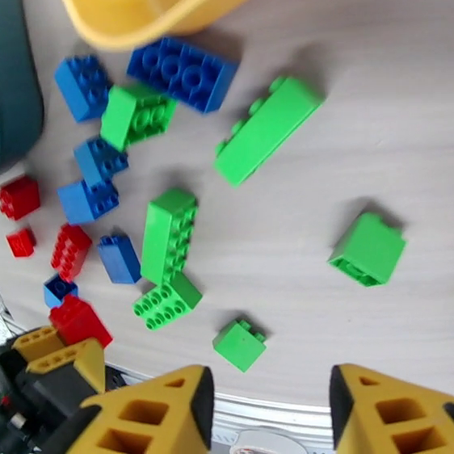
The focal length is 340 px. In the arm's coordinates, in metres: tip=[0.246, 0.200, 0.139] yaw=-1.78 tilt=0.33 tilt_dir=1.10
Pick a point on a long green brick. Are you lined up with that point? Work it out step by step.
Long green brick: pixel (278, 115)
Going straight down, the gripper lands at: (347, 216)
Offset right in the image ≈ -0.033 m
Offset up in the image ≈ 0.062 m
Image right, in the arm's axes = (cos(yaw), sin(yaw)) = (cos(-1.78), sin(-1.78)) = (-0.208, -0.978)
Image up, in the arm's axes = (-sin(yaw), cos(yaw)) = (0.978, -0.208)
Move = offset right × image right + offset up × image up = -0.033 × (-0.208, -0.978) + 0.062 × (0.978, -0.208) = (0.067, 0.019) m
Target = tip + move = (0.246, 0.200) + (0.067, 0.019) = (0.313, 0.219) m
Length of the move = √(0.067² + 0.019²) = 0.070 m
Lined up (within 0.02 m)? 0.070 ≥ 0.02, so no
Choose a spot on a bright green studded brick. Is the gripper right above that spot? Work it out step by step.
Bright green studded brick: pixel (367, 251)
Going straight down, the gripper lands at: (347, 216)
Offset right in the image ≈ 0.015 m
Offset up in the image ≈ -0.009 m
Image right, in the arm's axes = (cos(yaw), sin(yaw)) = (cos(-1.78), sin(-1.78)) = (-0.208, -0.978)
Image up, in the arm's axes = (-sin(yaw), cos(yaw)) = (0.978, -0.208)
Move = offset right × image right + offset up × image up = 0.015 × (-0.208, -0.978) + (-0.009) × (0.978, -0.208) = (-0.012, -0.013) m
Target = tip + move = (0.246, 0.200) + (-0.012, -0.013) = (0.234, 0.187) m
Length of the move = √((-0.012)² + (-0.013)²) = 0.018 m
Lined up (within 0.02 m)? 0.018 < 0.02, so yes
